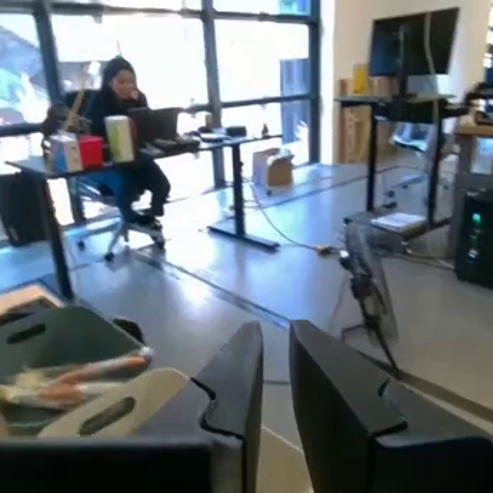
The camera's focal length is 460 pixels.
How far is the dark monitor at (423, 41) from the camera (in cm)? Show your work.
Real size ≈ 48.4 cm
Edge pixels: (372, 44), (452, 40)
Size in pixels = √((452 - 372)² + (44 - 40)²) = 80 px
Depth = focal length · real size / size in pixels = 460 · 48.4 / 80 = 278.3 cm
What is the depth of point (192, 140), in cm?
273.1
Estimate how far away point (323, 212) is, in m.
3.937
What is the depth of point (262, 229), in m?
3.631
